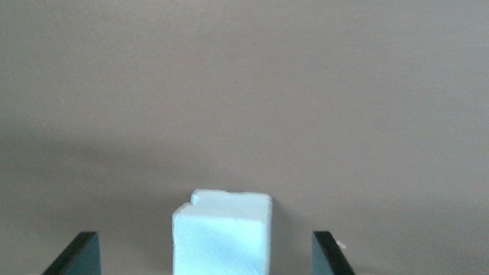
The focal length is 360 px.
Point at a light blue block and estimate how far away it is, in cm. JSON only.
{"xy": [221, 231], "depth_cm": 22.8}
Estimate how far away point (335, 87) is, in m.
0.27
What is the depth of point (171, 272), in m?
0.30
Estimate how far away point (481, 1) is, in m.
0.25
